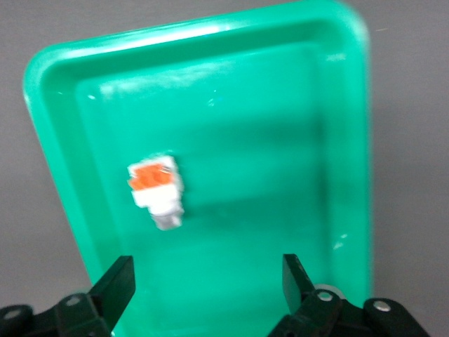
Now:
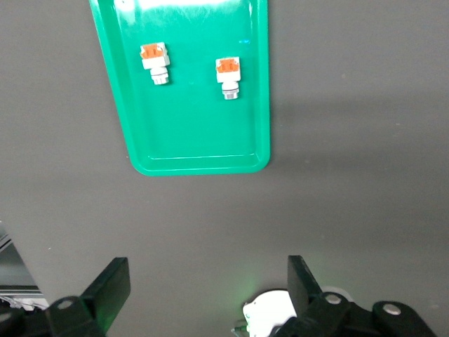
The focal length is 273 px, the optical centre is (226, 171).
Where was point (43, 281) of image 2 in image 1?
out of view
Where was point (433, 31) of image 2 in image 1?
out of view
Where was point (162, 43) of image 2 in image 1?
[169, 157]
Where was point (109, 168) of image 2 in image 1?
out of view
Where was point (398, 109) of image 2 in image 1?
out of view
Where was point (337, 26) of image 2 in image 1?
out of view
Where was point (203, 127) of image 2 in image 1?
[244, 280]
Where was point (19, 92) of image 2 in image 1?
out of view
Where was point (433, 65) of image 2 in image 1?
out of view
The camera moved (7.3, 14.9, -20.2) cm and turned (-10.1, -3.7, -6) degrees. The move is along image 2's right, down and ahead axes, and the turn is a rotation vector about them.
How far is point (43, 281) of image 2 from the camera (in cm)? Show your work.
Match in image 1: out of view, so can't triangulate
Estimated depth ~ 74.7 cm
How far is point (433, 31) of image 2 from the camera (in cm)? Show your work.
Match in image 1: out of view, so can't triangulate
Estimated depth ~ 40.5 cm
